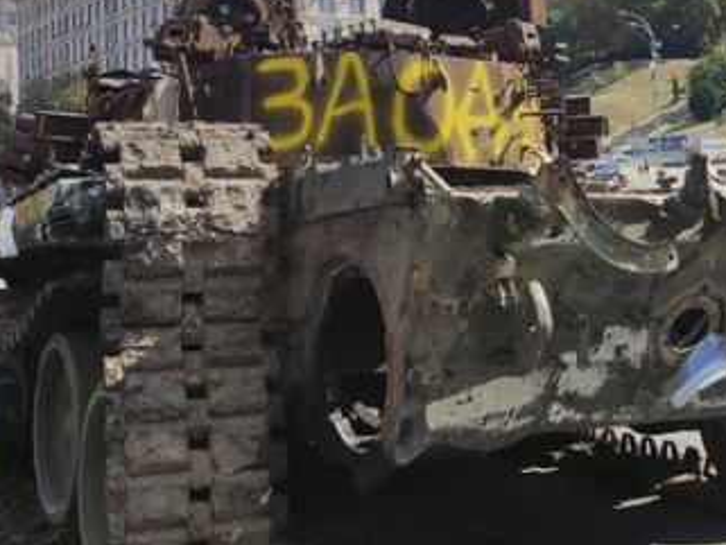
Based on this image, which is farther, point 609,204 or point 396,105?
point 396,105

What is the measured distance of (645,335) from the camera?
4160mm

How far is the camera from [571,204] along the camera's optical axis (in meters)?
3.53

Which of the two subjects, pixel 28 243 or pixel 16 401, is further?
pixel 16 401

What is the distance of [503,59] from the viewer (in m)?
6.47

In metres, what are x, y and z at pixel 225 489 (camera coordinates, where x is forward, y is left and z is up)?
(4.25, 0.43, -0.70)

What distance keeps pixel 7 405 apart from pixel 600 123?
3428mm

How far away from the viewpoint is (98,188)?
15.8 feet

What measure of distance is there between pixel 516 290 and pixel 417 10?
12.5 feet

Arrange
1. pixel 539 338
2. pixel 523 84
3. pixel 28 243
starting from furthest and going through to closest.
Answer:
1. pixel 523 84
2. pixel 28 243
3. pixel 539 338

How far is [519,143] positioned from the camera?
630 centimetres

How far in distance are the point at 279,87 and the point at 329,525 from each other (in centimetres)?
209

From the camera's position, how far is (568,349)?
407 cm

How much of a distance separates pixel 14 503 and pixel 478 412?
331 cm

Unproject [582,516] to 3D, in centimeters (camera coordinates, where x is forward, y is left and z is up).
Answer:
(606, -106, -118)

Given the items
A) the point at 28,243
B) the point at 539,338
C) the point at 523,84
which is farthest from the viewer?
the point at 523,84

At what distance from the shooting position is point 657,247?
3686 mm

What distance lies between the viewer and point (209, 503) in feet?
14.0

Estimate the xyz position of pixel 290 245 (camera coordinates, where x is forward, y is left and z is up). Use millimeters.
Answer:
(4628, 253, 101)

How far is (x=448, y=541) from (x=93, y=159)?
2286 millimetres

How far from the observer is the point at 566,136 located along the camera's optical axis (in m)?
6.73

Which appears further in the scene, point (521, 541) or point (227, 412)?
point (521, 541)

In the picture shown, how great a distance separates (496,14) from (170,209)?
3.27 m
